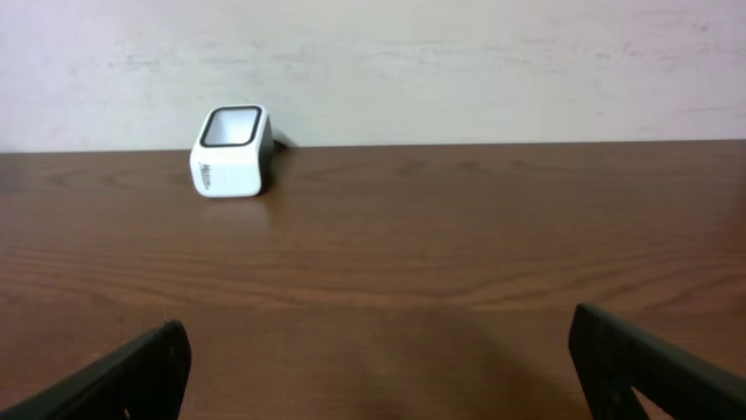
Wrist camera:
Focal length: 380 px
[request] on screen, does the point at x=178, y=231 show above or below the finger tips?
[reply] above
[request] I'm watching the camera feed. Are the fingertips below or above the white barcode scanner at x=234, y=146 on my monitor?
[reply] below
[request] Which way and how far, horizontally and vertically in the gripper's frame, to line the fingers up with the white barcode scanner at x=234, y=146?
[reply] left: 171mm and down: 54mm
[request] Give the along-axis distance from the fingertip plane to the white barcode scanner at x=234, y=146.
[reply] 389mm
